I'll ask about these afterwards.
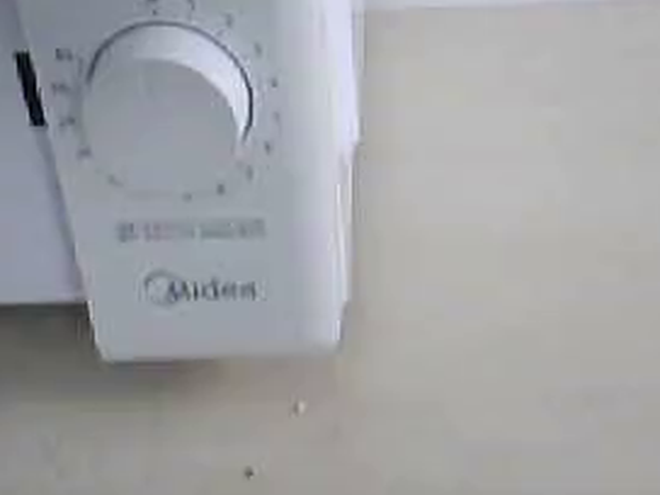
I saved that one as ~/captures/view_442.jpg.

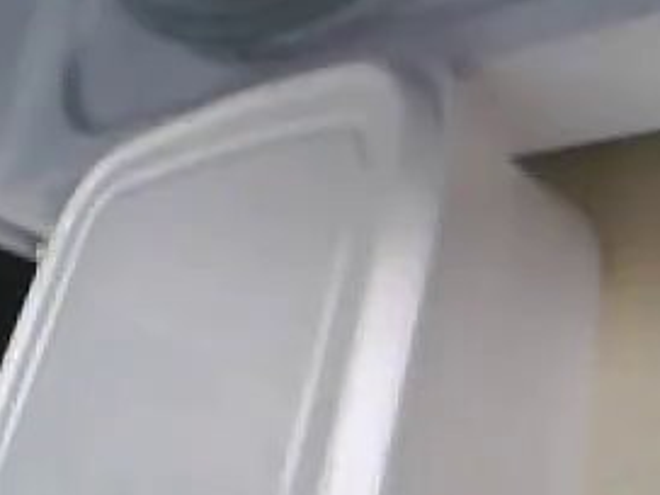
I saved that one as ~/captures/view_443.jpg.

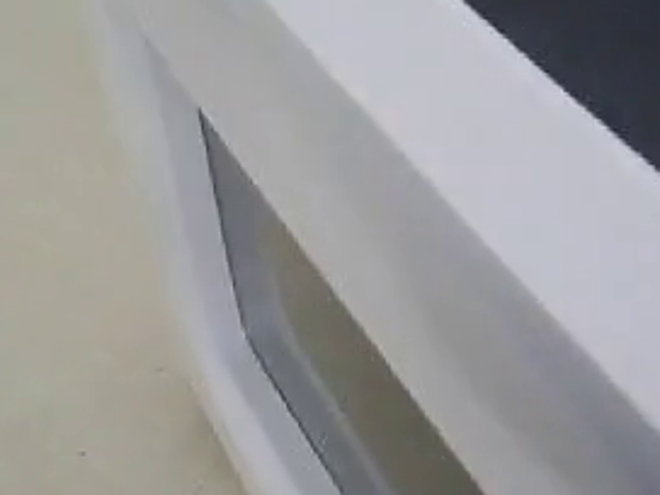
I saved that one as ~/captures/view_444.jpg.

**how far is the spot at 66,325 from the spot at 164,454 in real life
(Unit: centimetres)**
8.8 centimetres

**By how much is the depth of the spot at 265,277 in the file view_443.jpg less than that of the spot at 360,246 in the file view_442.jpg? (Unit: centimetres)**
26.5 centimetres

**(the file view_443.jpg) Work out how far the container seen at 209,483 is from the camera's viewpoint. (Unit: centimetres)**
19.6 centimetres

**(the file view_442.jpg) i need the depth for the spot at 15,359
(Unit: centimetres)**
42.8 centimetres

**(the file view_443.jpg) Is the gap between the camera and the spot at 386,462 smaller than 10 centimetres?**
No

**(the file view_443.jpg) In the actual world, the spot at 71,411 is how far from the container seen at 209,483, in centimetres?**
5.8 centimetres

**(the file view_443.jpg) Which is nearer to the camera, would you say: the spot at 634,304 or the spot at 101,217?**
The spot at 634,304

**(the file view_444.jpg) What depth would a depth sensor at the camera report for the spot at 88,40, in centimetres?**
68.1 centimetres

